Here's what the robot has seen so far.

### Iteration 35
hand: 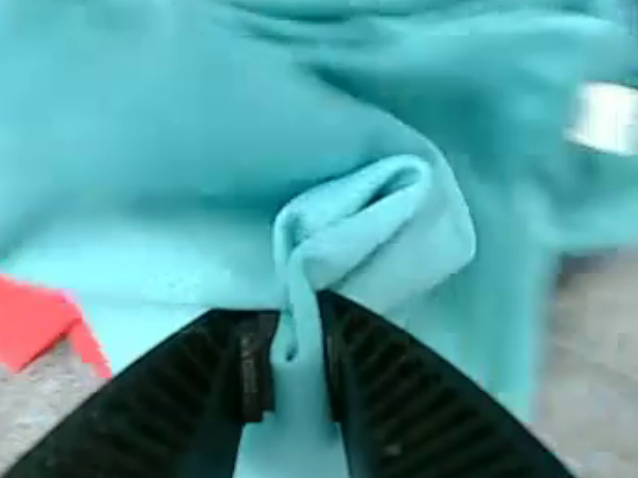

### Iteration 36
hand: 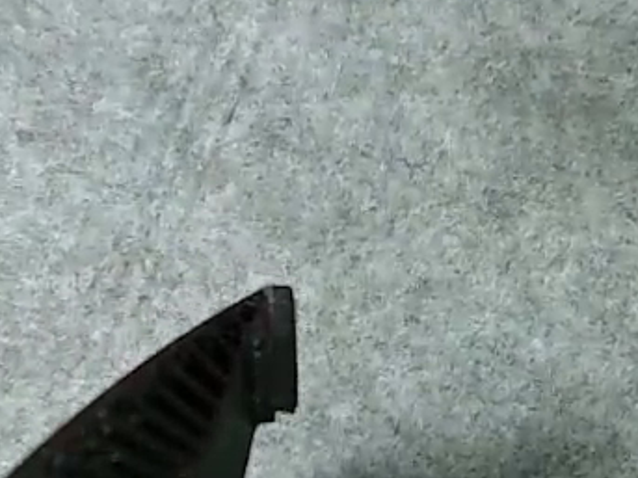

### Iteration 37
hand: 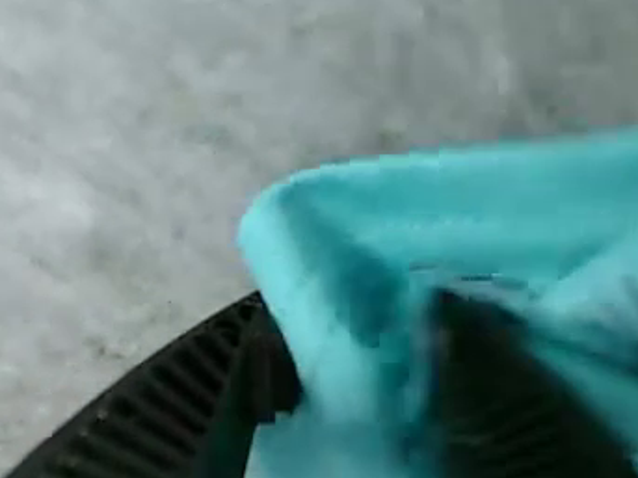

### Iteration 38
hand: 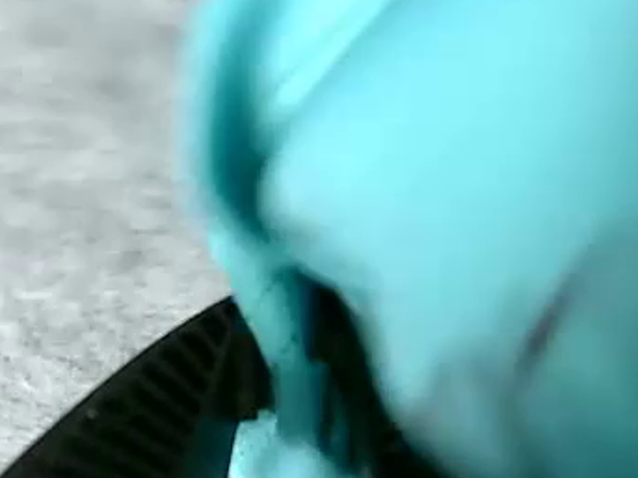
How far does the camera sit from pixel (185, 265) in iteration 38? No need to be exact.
Pixel (185, 265) in iteration 38 has a depth from the camera of 145 millimetres.

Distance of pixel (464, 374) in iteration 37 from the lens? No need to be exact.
Pixel (464, 374) in iteration 37 has a depth from the camera of 111 millimetres.

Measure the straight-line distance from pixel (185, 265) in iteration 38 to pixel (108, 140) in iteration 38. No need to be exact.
The estimated distance from pixel (108, 140) in iteration 38 to pixel (185, 265) in iteration 38 is 30 millimetres.

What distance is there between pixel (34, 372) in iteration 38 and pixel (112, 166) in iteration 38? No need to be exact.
The vector from pixel (34, 372) in iteration 38 to pixel (112, 166) in iteration 38 has a length of 76 millimetres.

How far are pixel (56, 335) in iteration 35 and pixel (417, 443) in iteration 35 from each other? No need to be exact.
As the crow flies, pixel (56, 335) in iteration 35 to pixel (417, 443) in iteration 35 is 153 millimetres.

